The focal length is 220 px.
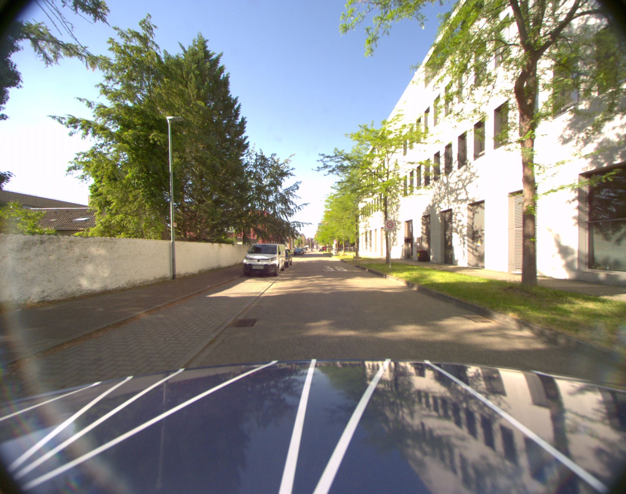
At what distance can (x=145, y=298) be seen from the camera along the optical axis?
6654 mm

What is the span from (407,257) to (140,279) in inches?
924

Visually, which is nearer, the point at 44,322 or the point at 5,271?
the point at 44,322

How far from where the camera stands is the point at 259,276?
522 inches

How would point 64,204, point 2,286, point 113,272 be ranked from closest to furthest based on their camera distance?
point 2,286
point 113,272
point 64,204

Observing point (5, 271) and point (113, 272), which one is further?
point (113, 272)

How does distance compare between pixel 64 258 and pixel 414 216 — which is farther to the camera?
pixel 414 216

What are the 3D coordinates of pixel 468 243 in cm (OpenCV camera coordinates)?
(1024, -39, 1461)

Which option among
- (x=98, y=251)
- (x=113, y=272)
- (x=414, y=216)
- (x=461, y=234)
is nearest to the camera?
(x=98, y=251)

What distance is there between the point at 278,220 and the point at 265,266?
11.3 meters

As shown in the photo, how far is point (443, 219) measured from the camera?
57.7 ft

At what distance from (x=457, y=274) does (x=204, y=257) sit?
555 inches

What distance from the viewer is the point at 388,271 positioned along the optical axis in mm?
13196

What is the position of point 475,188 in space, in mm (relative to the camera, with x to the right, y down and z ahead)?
(10208, -3854, 13880)

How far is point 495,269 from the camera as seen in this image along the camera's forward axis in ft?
40.9

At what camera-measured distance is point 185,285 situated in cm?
919

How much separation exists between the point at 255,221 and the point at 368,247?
24.5 m

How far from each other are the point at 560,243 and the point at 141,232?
65.1 ft

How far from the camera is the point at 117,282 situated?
23.5 ft

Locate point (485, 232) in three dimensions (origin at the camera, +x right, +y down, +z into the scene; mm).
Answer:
(10576, -1028, 13591)

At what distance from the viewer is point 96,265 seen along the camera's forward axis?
6594 millimetres

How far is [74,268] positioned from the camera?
20.0 feet

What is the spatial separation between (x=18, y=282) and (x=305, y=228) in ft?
65.5
